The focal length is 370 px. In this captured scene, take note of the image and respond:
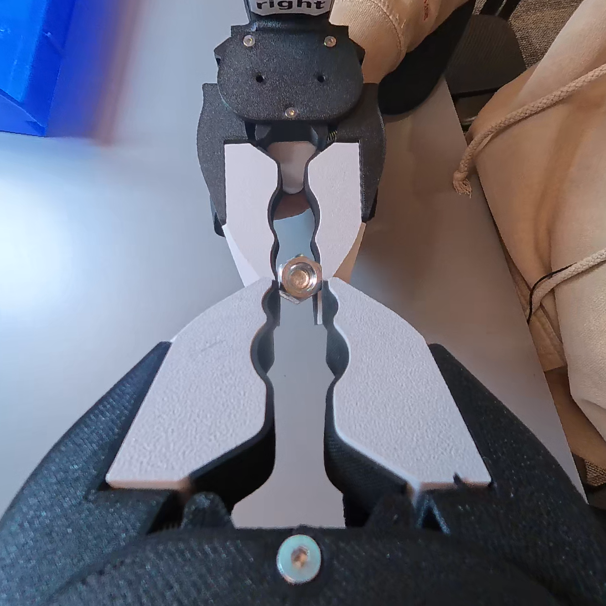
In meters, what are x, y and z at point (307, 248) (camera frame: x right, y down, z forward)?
(0.004, -0.045, 0.307)

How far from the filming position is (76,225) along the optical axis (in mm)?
300

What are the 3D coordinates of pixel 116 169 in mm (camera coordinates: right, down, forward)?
(-157, -111, 310)

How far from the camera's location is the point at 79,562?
52mm

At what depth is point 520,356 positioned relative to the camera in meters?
0.300

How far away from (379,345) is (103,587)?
0.071 m

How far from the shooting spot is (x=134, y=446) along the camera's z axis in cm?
6.8

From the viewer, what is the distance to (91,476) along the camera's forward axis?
6.3 centimetres

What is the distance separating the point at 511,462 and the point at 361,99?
0.180 m

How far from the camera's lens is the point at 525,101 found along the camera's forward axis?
10.20 inches

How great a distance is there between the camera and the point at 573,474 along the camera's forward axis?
11.29 inches

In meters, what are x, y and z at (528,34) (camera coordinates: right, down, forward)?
(0.769, -0.913, 1.273)

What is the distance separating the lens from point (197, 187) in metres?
0.311

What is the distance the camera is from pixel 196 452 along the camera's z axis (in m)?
0.067
